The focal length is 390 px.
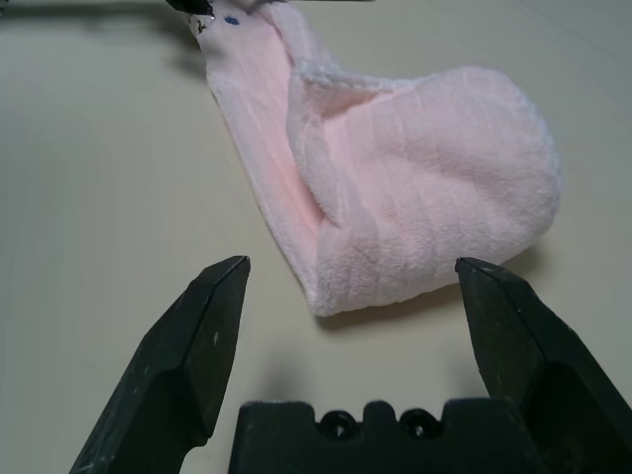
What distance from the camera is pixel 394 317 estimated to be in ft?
0.58

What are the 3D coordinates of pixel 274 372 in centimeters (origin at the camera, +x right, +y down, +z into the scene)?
(-1.6, 5.3, 15.3)

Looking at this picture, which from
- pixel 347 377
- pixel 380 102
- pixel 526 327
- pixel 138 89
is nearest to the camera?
pixel 526 327

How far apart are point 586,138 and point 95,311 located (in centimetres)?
34.0

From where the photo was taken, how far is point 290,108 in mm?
206

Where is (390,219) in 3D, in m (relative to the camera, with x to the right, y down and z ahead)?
(0.032, -0.007, 0.169)

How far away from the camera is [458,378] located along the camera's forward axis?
0.16 meters

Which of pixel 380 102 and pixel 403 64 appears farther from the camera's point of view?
pixel 403 64

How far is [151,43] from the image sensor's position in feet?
1.08

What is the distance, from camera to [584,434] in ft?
0.23

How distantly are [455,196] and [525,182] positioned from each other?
0.102 ft

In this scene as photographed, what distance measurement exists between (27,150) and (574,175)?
13.42 inches

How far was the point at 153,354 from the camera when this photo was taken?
0.08 metres

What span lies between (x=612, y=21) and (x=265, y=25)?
0.45 m

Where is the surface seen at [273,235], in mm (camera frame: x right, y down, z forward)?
(-22, -1, 199)

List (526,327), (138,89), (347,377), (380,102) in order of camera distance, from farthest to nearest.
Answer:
(138,89)
(380,102)
(347,377)
(526,327)

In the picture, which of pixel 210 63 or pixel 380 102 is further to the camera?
pixel 210 63

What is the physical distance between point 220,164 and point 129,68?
0.460ft

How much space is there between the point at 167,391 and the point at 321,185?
0.12 meters

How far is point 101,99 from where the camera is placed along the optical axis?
265mm

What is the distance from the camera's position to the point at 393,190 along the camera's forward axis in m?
0.18

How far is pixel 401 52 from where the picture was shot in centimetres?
36.3

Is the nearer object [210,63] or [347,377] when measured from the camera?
[347,377]
